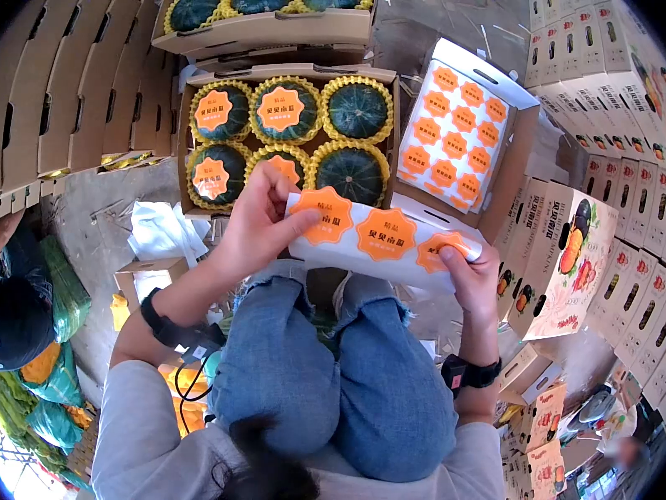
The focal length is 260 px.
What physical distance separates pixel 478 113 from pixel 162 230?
32.00 inches

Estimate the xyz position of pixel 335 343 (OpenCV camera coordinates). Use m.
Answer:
(0.004, 0.146, 0.382)

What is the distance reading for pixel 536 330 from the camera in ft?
1.202

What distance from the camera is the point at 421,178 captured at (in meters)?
0.491

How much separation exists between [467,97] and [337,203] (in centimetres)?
43.8

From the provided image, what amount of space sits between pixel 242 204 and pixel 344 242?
0.107 metres

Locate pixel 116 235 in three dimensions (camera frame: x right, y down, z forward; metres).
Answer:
(-0.688, -0.052, 0.596)

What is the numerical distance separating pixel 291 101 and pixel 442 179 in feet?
1.142

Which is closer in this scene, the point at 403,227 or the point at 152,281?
the point at 403,227

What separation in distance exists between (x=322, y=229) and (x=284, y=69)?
223mm

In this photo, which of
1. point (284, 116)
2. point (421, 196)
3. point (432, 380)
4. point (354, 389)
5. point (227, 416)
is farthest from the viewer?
point (421, 196)

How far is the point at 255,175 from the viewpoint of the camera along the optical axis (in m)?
0.216

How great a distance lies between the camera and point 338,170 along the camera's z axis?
1.063 feet

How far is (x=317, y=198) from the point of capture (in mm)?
236

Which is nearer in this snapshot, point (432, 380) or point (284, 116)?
point (432, 380)

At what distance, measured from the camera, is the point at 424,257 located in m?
0.263

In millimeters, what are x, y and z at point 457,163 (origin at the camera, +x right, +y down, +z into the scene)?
(264, -183, 473)

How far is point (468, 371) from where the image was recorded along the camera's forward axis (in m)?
0.281

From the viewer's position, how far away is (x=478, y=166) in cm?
46.9

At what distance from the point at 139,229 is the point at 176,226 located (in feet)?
0.492

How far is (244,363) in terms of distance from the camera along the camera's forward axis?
0.193 m

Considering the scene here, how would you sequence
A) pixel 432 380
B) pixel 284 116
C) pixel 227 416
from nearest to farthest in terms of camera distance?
pixel 227 416
pixel 432 380
pixel 284 116
